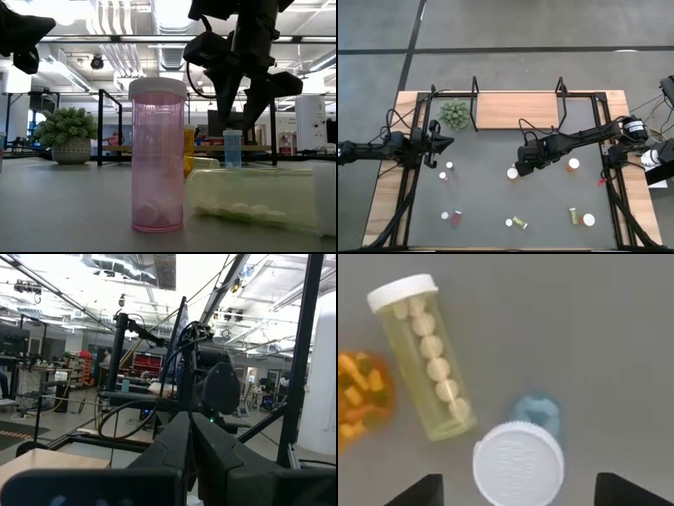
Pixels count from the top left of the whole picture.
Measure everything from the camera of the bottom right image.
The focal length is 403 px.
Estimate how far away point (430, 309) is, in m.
0.161
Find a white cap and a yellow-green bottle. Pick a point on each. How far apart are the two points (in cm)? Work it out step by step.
White cap: at (518, 464), depth ≈ 11.4 cm
Yellow-green bottle: at (421, 357), depth ≈ 16.2 cm
Difference across the image ≈ 5.3 cm
Depth difference = 16.2 − 11.4 = 4.8 cm
Total distance = √(difference across the image² + depth difference²) = √(5.3² + 4.8²) = 7.2 cm
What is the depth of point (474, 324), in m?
0.168
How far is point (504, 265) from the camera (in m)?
0.160
